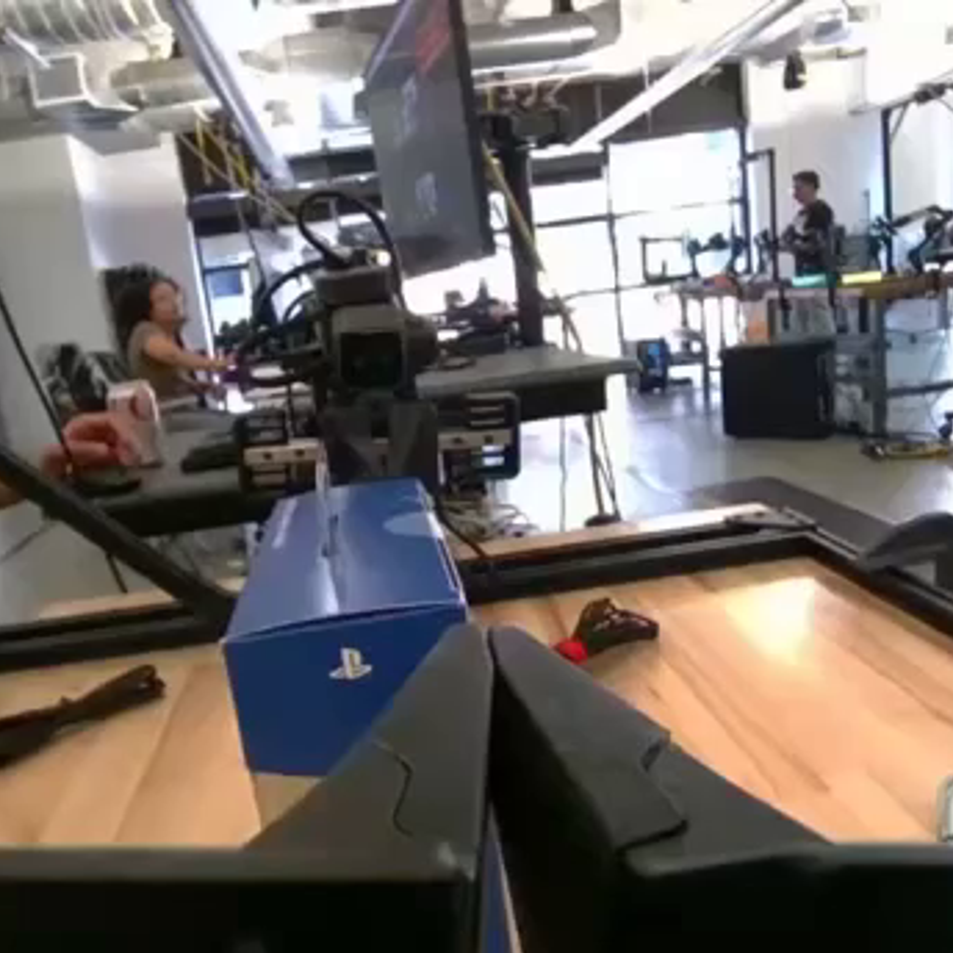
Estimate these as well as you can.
How far away along the pointing direction is the blue box @ (347, 652) from the gripper fingertips? No need to be exact. Don't use digits. Answer: Eleven centimetres.
Q: lateral offset of the blue box @ (347, 652) from the end effector's fingertips. No need to be exact. Don't use digits. Answer: Left: three centimetres.
